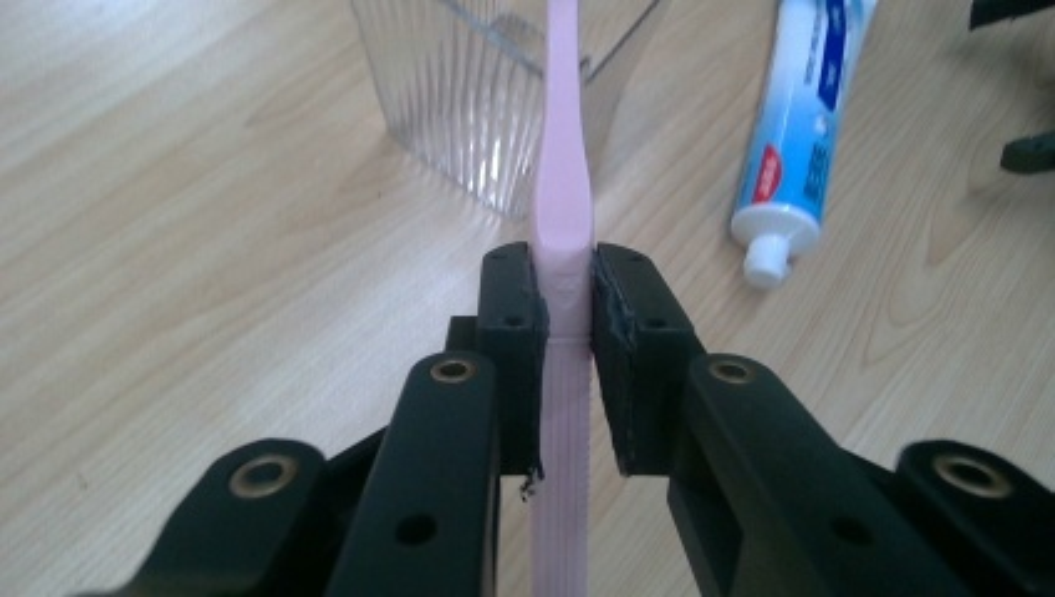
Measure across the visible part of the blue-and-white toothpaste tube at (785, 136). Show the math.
Physical size ≈ 3.7 cm
Edges: (755, 129), (835, 148)
Apparent size = √((835 − 755)² + (148 − 129)²) = 82 px
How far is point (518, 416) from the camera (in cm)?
8.4
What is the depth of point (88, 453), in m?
0.204
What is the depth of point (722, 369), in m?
0.078
